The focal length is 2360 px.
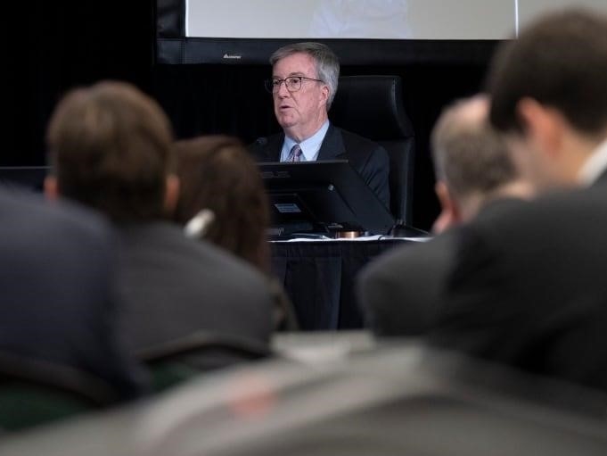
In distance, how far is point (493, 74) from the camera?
3.12 m

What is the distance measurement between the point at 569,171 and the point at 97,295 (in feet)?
2.80

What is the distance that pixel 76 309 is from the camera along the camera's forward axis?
242 cm

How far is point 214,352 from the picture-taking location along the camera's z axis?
8.66 ft

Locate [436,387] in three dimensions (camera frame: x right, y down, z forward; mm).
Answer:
(62, 74, 1097)

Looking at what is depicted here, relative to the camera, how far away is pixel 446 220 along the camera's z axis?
4.14m

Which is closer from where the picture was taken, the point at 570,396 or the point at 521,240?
the point at 570,396

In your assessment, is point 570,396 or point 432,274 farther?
point 432,274

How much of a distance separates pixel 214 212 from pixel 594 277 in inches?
59.3

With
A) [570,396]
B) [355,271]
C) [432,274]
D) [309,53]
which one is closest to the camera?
[570,396]

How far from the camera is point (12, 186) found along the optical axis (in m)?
7.30

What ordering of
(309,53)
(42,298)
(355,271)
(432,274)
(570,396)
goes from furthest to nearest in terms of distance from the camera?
(309,53) > (355,271) > (432,274) > (42,298) > (570,396)

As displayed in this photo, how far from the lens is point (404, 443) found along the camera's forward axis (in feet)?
3.41

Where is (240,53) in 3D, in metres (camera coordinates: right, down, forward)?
(-0.32, -0.89, 12.05)

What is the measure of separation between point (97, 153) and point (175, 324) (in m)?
0.25

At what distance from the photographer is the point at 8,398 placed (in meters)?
2.11

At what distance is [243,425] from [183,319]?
6.90 feet

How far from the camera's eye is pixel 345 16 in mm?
12093

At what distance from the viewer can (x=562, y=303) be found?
2661 millimetres

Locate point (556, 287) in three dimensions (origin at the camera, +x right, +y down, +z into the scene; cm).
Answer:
(28, 7, 265)

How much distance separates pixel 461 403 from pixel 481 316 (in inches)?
65.4

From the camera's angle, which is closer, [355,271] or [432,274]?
[432,274]

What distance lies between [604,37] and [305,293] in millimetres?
4740
